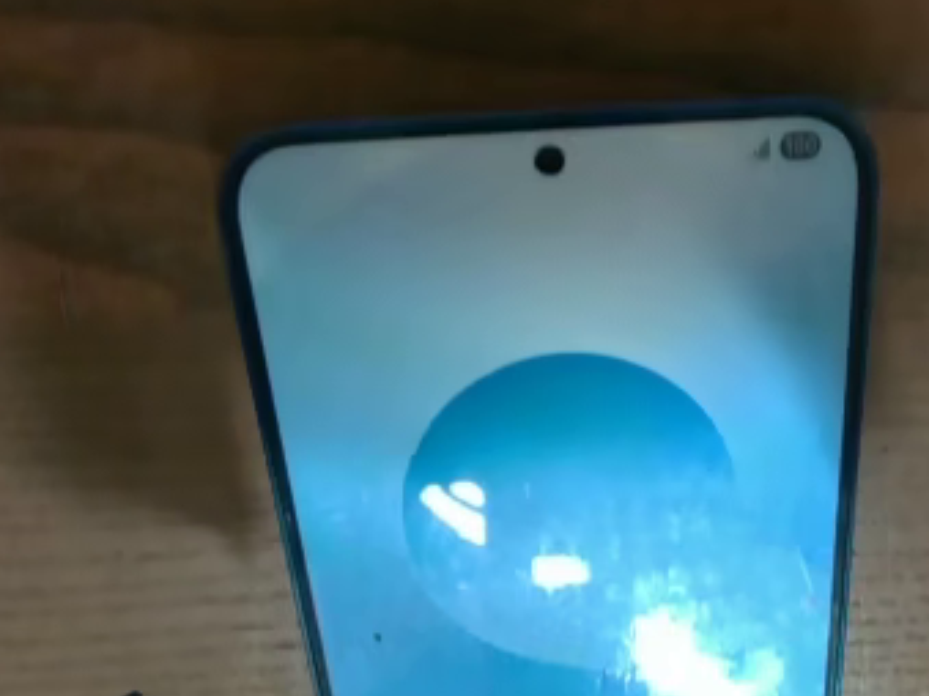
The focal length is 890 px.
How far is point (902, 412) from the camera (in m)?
0.12
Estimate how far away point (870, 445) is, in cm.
12.6
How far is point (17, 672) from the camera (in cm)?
13.0
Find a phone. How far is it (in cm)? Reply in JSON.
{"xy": [554, 291], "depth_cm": 10.5}
